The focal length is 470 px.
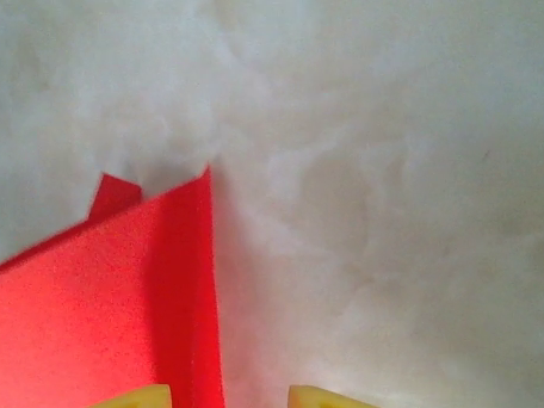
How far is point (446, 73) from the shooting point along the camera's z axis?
108 millimetres

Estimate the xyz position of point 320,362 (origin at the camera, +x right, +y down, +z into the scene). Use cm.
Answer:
(1.3, 4.2, 12.4)

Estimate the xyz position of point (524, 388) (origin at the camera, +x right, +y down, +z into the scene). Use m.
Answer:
(0.052, 0.038, 0.098)

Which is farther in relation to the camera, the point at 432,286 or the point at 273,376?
the point at 273,376

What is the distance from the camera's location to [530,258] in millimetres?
98

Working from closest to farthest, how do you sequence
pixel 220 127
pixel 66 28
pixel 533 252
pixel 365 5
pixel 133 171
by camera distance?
pixel 533 252 → pixel 365 5 → pixel 220 127 → pixel 133 171 → pixel 66 28

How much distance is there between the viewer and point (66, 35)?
0.619ft

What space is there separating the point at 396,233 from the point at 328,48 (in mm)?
50

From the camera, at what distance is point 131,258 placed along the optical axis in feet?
0.41

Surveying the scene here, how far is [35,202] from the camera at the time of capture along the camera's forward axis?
20.3cm

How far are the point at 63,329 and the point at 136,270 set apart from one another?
24 millimetres

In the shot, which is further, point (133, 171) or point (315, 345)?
point (133, 171)

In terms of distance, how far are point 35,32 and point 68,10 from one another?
1.06 inches

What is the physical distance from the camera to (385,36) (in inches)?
4.54

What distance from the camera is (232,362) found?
0.14 meters

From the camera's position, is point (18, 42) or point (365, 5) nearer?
point (365, 5)

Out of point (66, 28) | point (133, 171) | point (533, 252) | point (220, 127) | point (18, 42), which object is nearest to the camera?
point (533, 252)

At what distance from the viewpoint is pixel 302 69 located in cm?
12.8

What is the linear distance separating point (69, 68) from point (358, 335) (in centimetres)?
15.3

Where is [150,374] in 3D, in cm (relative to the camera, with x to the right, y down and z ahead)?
(-3.3, 4.7, 12.4)

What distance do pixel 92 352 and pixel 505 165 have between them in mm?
108

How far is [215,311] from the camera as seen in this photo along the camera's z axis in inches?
5.44

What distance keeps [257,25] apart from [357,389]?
10.2 centimetres
